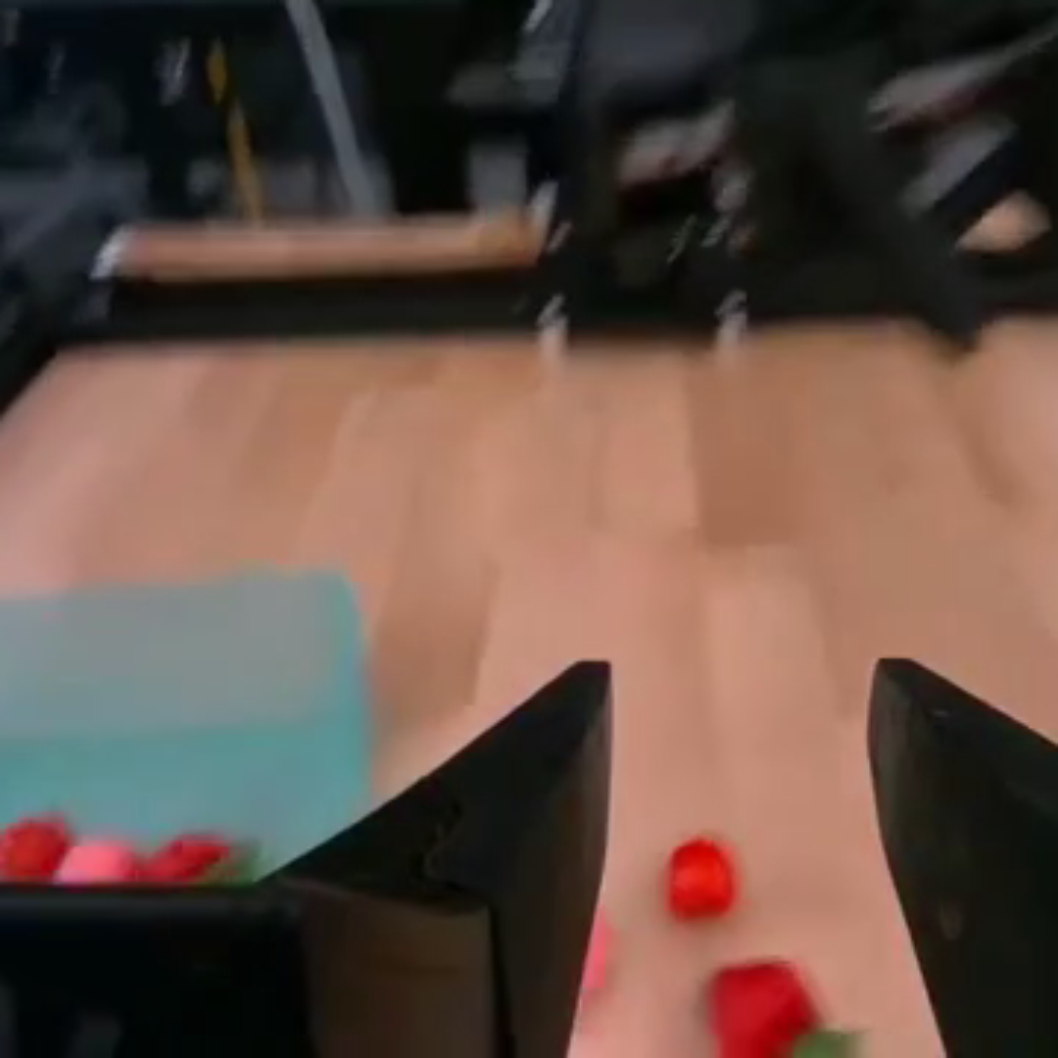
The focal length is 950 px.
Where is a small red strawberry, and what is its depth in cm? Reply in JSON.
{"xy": [765, 1015], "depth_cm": 25.1}
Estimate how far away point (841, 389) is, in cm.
53.6
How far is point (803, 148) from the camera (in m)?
0.243
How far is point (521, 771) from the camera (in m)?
0.076
